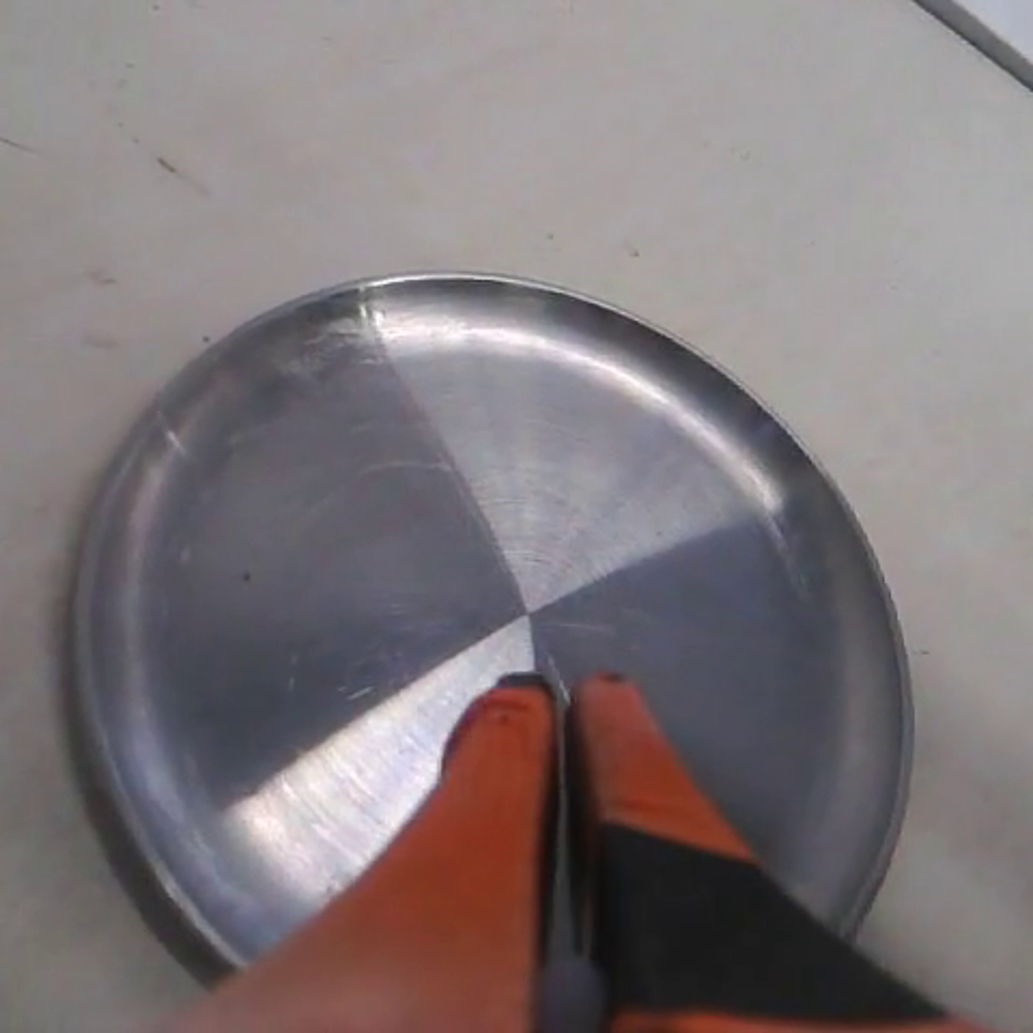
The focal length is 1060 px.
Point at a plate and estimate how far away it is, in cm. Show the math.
Location: (418, 489)
Edges: (73, 633), (885, 589)
Size in pixels = √((885 − 73)² + (633 − 589)²) = 813 px
Real size ≈ 26.3 cm
Depth = focal length × real size / size in pixels = 1060 × 26.3 / 813 = 34.3 cm
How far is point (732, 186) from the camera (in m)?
0.495
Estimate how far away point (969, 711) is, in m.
0.380
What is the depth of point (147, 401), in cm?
33.7
